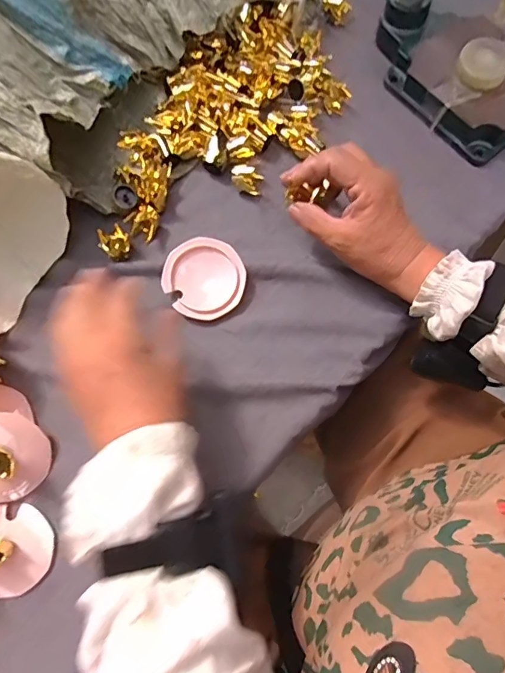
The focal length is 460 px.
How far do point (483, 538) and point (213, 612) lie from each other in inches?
6.55

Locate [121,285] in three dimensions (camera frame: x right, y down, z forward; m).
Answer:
(-0.091, -0.032, 0.354)

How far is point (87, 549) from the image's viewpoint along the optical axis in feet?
0.96

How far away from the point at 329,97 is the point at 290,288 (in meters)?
0.23

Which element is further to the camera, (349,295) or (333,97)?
(333,97)

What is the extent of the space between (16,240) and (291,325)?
29.2 cm

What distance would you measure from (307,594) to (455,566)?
0.636 feet

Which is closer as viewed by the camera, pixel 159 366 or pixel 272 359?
pixel 159 366

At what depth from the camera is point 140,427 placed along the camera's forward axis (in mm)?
304

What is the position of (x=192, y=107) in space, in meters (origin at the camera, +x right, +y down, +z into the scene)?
(-0.058, -0.232, 0.542)

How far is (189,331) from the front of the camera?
1.464ft

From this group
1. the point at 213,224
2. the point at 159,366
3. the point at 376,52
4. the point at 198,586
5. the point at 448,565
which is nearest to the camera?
the point at 448,565

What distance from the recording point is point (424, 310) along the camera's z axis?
0.40 metres

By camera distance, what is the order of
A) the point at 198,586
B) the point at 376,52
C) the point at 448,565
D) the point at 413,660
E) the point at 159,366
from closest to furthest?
the point at 413,660, the point at 448,565, the point at 198,586, the point at 159,366, the point at 376,52

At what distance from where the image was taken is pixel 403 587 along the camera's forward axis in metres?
0.23

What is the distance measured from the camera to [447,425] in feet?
1.52

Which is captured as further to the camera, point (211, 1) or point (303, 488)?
point (303, 488)

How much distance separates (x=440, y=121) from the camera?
51.0 centimetres

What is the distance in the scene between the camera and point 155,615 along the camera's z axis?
253mm

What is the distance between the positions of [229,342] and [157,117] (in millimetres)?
256

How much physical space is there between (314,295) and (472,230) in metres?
0.19

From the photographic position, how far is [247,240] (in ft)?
1.63

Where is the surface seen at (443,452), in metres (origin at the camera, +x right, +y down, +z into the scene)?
(0.205, 0.125, 0.457)
